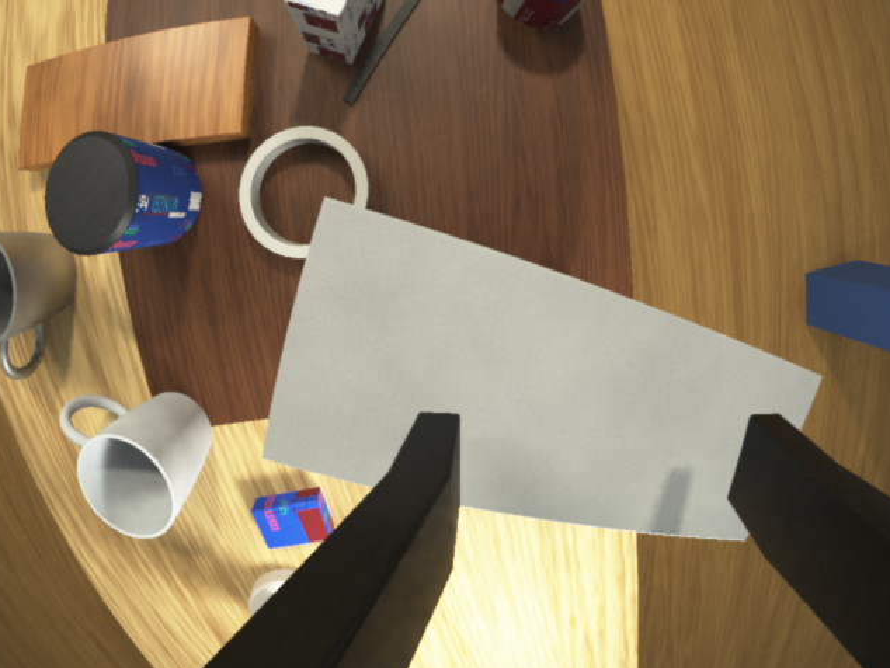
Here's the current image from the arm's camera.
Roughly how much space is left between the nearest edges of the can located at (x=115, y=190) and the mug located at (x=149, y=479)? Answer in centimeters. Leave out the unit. 11
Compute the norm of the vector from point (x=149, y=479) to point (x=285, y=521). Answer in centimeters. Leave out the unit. 12
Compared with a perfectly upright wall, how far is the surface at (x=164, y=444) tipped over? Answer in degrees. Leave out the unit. 2
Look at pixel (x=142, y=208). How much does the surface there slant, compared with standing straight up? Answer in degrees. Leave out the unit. 1
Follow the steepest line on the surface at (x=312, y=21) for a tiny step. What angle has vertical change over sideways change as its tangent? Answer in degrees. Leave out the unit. 90
